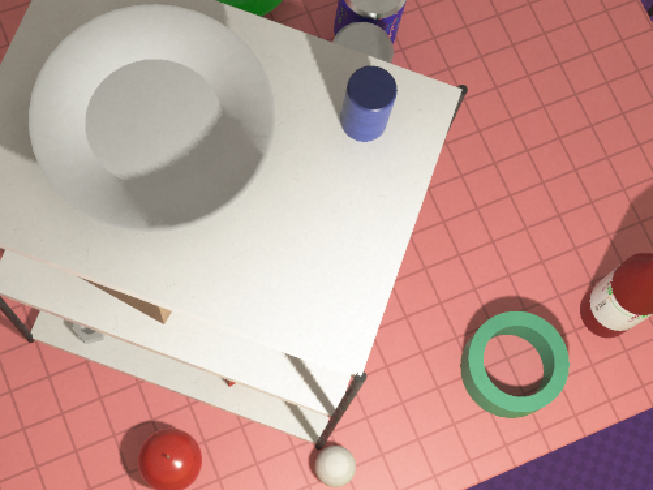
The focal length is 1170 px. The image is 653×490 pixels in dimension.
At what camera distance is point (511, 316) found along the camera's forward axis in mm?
1246

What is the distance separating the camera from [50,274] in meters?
1.04

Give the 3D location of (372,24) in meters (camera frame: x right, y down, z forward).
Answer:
(0.049, -0.236, 1.250)

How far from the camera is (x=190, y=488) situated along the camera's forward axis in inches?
48.00

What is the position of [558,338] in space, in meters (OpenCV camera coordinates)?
(0.246, 0.099, 1.243)

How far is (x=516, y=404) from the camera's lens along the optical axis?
48.03 inches

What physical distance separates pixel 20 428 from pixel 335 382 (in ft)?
1.27

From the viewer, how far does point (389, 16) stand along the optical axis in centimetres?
126.8

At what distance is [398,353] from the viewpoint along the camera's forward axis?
50.18 inches

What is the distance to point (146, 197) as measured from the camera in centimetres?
83.3

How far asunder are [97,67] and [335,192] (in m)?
0.20

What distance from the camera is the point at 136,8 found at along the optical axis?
2.833 feet

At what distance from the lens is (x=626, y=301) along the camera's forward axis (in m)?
1.17

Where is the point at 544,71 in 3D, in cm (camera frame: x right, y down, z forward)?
(25.7, -20.6, 138.1)
